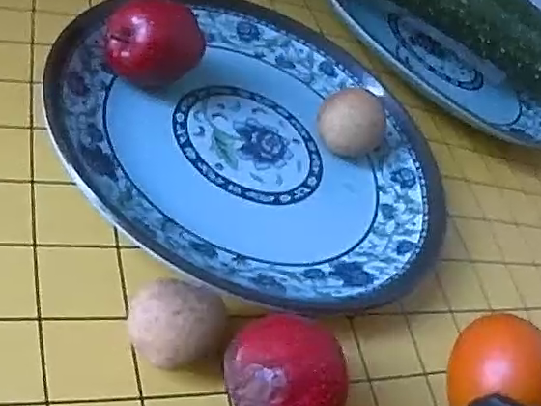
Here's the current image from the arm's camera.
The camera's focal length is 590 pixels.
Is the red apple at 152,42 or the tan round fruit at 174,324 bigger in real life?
red apple
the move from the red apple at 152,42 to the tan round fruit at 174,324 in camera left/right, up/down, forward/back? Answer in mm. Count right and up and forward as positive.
[+12, -87, -41]
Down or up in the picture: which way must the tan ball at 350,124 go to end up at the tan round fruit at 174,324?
down
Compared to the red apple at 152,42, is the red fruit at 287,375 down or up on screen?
down
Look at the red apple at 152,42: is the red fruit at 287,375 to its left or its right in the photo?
right
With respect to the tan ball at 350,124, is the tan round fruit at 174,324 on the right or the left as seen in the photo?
left
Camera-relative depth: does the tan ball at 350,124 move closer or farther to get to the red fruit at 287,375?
closer
